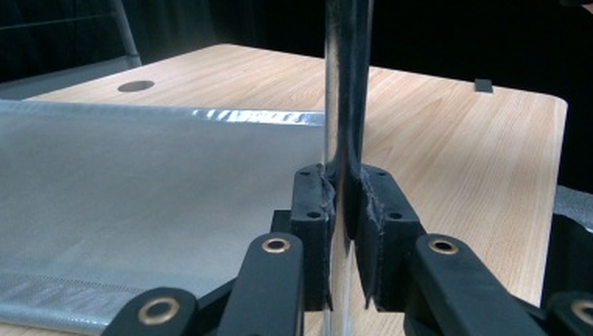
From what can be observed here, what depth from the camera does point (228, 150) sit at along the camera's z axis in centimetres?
32.7

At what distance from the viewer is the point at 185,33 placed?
7.112ft

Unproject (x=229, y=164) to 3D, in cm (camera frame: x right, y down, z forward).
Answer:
(-6.0, -0.3, 30.6)

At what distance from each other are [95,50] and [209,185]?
1697 mm

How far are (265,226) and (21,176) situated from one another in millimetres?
233

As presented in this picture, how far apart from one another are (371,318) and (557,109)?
362mm

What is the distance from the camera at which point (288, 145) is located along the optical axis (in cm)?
33.0

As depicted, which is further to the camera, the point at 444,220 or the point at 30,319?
the point at 444,220

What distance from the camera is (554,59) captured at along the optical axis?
2.779 feet

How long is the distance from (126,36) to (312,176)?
5.998ft

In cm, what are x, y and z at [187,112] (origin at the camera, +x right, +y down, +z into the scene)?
(-12.9, -6.5, 40.6)

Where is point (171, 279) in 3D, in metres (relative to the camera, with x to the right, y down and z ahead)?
(-0.073, 0.066, 0.200)

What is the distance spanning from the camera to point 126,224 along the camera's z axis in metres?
0.24

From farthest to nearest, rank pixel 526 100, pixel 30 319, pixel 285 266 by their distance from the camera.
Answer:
pixel 526 100 > pixel 30 319 > pixel 285 266

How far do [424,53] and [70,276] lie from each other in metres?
0.99

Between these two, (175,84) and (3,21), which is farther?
(3,21)

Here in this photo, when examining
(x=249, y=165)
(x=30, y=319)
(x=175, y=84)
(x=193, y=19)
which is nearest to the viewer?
(x=30, y=319)

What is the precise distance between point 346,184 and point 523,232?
0.19 metres

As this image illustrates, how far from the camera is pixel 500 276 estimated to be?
7.44 inches

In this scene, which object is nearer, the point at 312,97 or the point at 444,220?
the point at 444,220

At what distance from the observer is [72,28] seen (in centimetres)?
154.9

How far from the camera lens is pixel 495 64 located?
905 millimetres

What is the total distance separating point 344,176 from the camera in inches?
3.55
